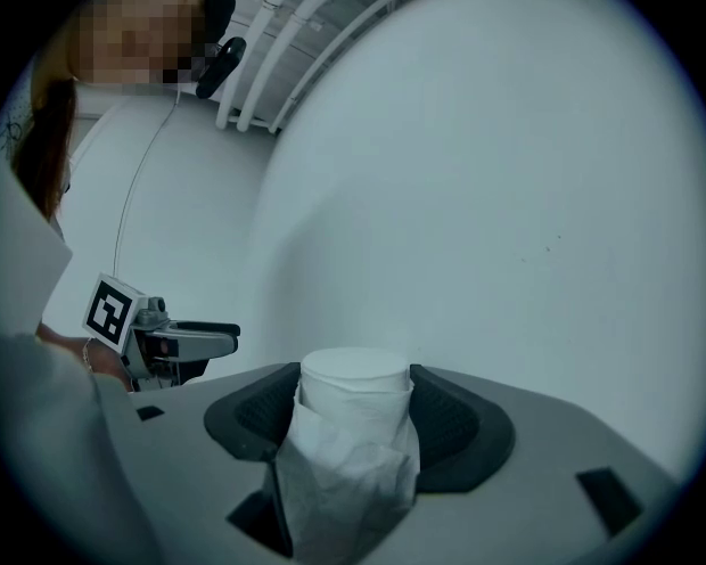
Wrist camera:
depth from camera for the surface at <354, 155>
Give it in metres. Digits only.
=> 0.205
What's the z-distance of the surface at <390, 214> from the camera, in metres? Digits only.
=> 0.147
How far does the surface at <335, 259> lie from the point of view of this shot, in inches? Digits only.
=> 8.0
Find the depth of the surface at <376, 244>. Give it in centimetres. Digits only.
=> 15.6
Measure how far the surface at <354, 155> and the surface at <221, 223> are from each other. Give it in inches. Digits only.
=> 41.3
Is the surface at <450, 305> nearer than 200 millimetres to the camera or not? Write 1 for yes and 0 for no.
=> 1
